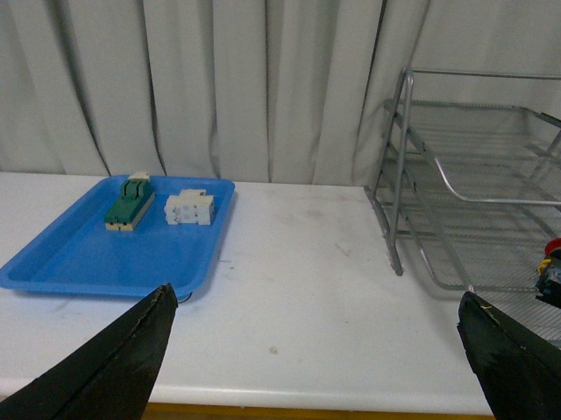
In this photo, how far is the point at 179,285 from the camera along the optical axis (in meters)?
0.477

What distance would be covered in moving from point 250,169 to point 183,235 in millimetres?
229

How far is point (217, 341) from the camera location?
0.401 metres

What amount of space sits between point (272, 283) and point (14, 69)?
619 mm

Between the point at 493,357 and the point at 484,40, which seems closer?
the point at 493,357

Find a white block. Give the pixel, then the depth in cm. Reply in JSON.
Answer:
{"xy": [190, 209], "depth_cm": 59.3}

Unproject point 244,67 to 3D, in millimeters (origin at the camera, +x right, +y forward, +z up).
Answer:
(-63, 610, 258)

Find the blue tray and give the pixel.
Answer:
(115, 254)

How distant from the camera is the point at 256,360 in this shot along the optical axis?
0.382m

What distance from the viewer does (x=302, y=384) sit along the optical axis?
35.9cm

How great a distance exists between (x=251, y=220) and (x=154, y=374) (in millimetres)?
537

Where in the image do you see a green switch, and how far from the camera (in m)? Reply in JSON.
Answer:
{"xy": [127, 204], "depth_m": 0.604}

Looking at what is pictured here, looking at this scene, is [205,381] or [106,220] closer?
[205,381]

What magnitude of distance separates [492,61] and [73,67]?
741mm

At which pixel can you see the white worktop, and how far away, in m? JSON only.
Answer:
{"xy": [298, 290], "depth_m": 0.478}

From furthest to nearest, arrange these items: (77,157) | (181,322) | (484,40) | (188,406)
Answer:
1. (77,157)
2. (484,40)
3. (181,322)
4. (188,406)

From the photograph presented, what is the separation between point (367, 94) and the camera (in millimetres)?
631

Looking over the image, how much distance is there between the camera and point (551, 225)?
2.016ft

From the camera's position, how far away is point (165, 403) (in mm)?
353

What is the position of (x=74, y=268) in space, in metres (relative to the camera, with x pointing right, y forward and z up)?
(-0.300, 0.506, -0.077)

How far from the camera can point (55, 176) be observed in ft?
2.469
